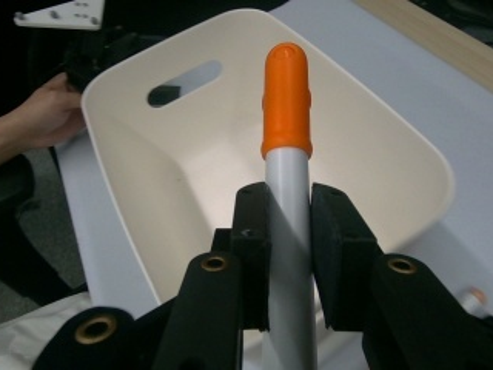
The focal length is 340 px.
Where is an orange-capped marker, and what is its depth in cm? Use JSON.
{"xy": [285, 99], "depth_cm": 12.1}
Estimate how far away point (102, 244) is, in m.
0.373
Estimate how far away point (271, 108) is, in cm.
12.2
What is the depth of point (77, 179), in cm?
43.1
